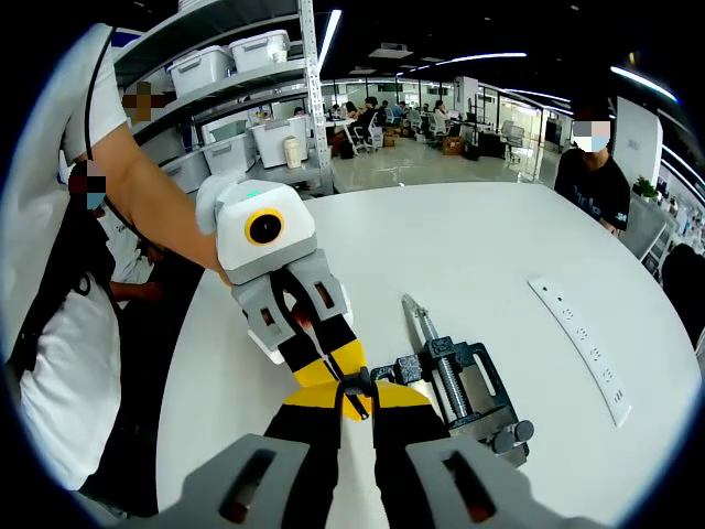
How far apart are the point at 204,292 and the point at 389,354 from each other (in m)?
0.33

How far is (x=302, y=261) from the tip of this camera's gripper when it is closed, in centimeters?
10.6

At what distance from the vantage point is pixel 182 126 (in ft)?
4.77

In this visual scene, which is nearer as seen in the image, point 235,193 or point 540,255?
point 235,193

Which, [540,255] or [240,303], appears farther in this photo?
[540,255]

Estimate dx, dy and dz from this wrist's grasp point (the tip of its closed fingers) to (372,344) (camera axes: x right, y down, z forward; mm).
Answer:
(16, 21, 138)

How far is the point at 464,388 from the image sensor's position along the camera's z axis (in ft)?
0.59

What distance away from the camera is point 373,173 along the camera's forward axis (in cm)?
307.8

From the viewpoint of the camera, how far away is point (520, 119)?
3452mm

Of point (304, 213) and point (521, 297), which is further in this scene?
point (521, 297)

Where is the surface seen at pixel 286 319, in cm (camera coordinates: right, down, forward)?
(-4.9, 3.3, 16.1)

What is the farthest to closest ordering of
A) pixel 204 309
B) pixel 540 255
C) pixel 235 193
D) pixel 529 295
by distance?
1. pixel 540 255
2. pixel 204 309
3. pixel 529 295
4. pixel 235 193

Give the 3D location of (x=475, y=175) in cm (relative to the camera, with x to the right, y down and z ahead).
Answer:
(175.4, -142.8, 287.5)

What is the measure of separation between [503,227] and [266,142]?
3.663 ft

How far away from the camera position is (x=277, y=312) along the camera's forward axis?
161 millimetres

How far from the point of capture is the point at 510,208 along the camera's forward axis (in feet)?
1.69

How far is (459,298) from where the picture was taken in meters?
0.30

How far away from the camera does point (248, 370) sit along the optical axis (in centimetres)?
24.2

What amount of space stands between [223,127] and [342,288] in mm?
1388

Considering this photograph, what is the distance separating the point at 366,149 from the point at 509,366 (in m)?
4.43

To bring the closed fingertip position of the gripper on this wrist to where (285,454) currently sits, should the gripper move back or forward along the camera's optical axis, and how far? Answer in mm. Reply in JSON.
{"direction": "back", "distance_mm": 78}

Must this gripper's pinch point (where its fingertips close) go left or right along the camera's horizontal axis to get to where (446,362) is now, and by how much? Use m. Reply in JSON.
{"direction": "right", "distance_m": 0.082}

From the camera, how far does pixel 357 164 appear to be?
11.398 feet

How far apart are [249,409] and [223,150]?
1305 mm

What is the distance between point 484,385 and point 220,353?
31.4 centimetres

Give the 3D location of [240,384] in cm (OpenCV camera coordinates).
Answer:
(-13.5, 13.0, 22.8)

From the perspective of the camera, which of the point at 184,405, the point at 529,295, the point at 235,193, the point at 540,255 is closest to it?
the point at 235,193
